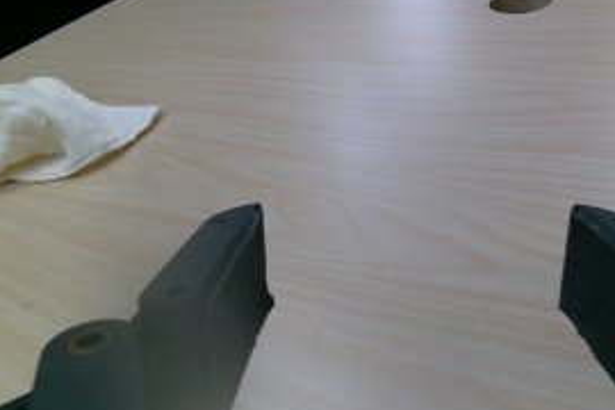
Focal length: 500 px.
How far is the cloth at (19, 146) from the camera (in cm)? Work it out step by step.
Physical size ~ 7.0 cm
Opposite edges: (6, 85), (28, 183)
Size in the image = sqrt((28 - 6)**2 + (183 - 85)**2) = 100 px
Depth = focal length * physical size / size in the image = 500 * 7.0 / 100 = 35.0 cm
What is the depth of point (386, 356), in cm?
17.9
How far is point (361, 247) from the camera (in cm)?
22.3
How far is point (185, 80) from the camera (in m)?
0.405
